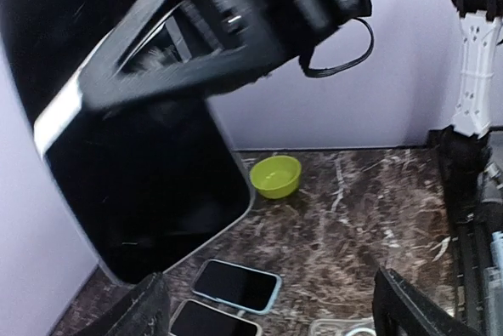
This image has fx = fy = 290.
What lateral correction lines the TCP up with the phone at 248,289? Give it in cm. Positive means right. -3.1
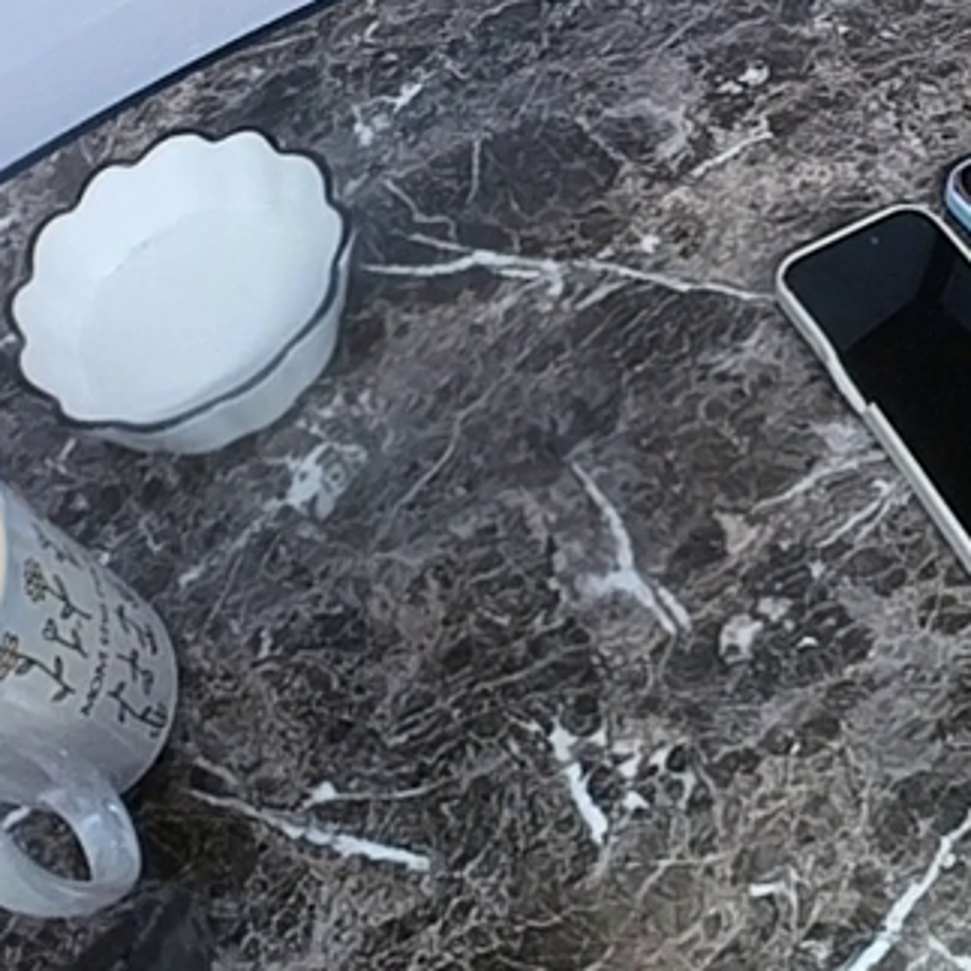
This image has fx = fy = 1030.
What lateral correction lines the TCP up with the phone at 966,401? Give it in cm. Count right as positive. 13.1
